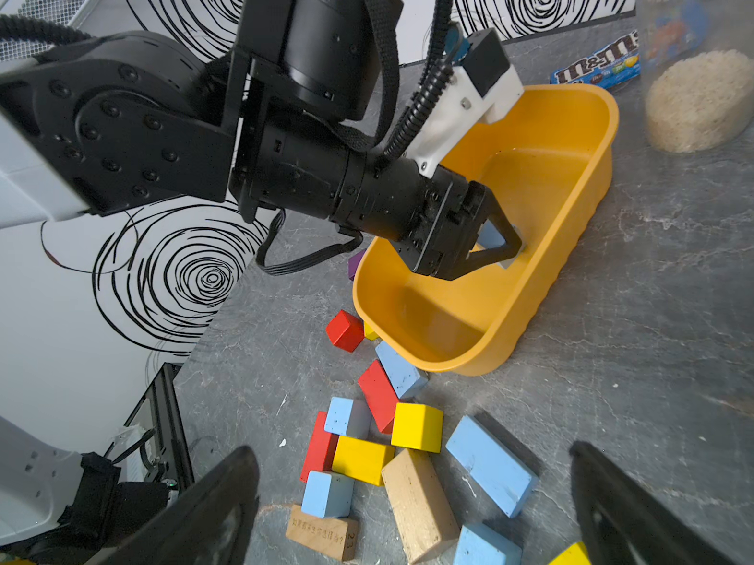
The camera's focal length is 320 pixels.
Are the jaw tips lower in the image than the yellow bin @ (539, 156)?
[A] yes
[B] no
[A] yes
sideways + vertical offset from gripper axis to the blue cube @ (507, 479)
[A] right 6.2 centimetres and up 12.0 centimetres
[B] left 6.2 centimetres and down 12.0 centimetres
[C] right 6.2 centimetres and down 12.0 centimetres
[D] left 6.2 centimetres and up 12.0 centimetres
[C] right 6.2 centimetres and down 12.0 centimetres
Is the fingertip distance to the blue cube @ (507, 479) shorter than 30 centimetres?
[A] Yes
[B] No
[A] Yes
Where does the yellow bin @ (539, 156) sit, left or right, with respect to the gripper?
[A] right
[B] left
[A] right
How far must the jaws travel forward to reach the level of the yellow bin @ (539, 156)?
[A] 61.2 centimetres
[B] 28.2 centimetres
[B] 28.2 centimetres
